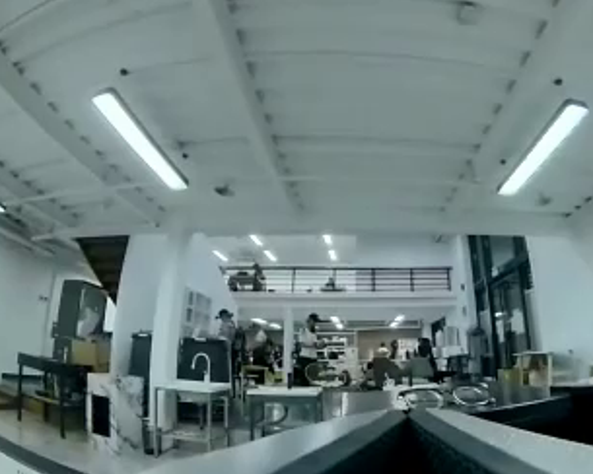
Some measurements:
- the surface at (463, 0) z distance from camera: 4.1 ft
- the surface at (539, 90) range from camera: 5.1 ft
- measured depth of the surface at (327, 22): 5.3 ft
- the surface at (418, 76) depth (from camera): 6.0 ft
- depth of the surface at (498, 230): 10.8 ft
